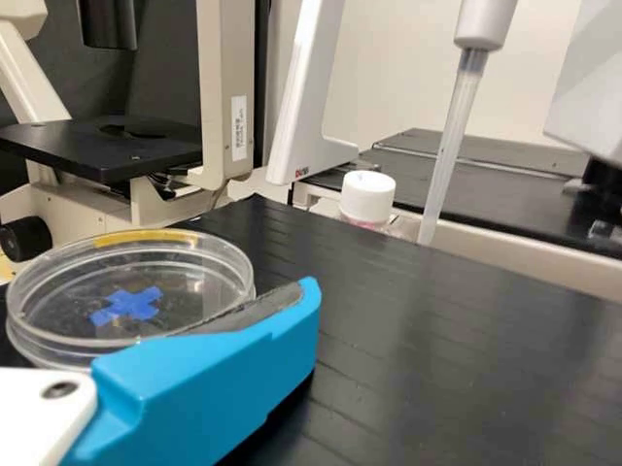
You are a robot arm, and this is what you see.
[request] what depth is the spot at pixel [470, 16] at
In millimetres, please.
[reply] 287
